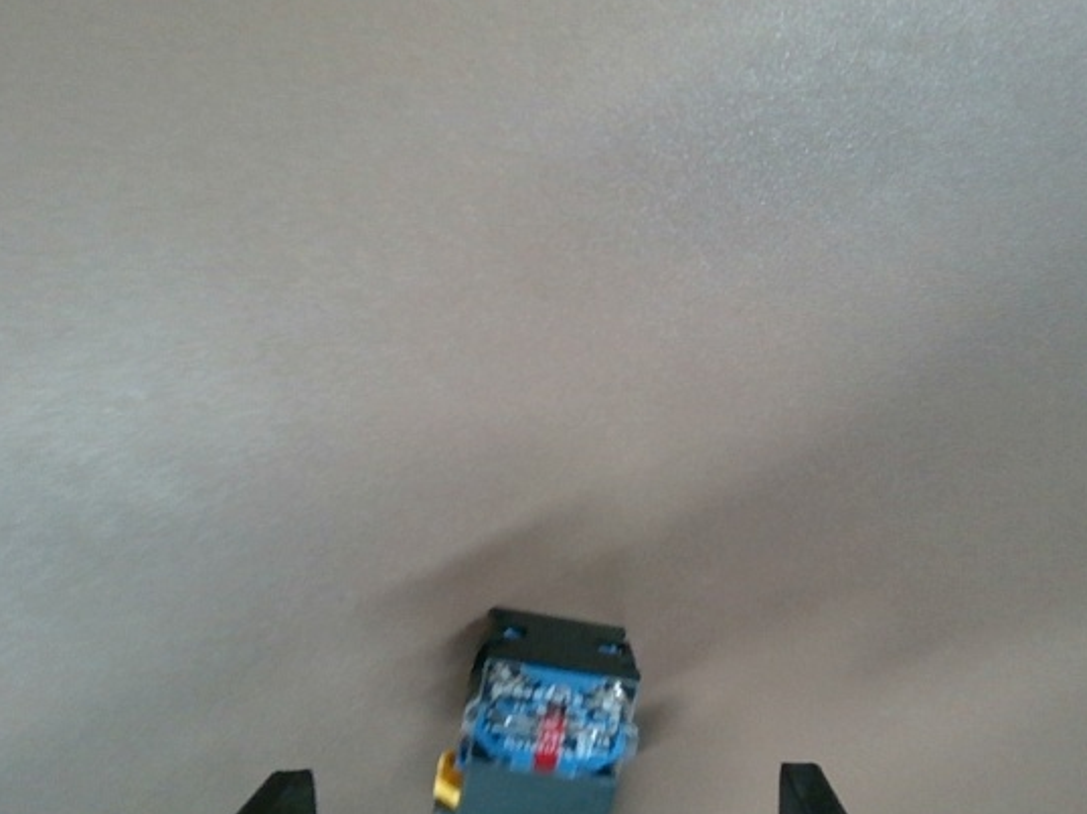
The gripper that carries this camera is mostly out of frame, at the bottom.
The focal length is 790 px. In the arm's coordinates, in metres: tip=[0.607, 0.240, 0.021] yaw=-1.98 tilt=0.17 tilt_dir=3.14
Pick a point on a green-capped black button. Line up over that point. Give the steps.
Green-capped black button: pixel (535, 774)
Spot straight below the gripper: (552, 785)
Offset right in the image ≈ -0.003 m
Offset up in the image ≈ 0.003 m
Image right, in the arm's axes = (cos(yaw), sin(yaw)) = (cos(-1.98), sin(-1.98)) = (-0.398, -0.917)
Image up, in the arm's axes = (-sin(yaw), cos(yaw)) = (0.917, -0.398)
Move = offset right × image right + offset up × image up = -0.003 × (-0.398, -0.917) + 0.003 × (0.917, -0.398) = (0.004, 0.002) m
New position = tip + move = (0.607, 0.240) + (0.004, 0.002) = (0.611, 0.242) m
Distance to move = √(0.004² + 0.002²) = 0.004 m
Lined up before the move (within 0.02 m)? 0.004 < 0.02, so yes
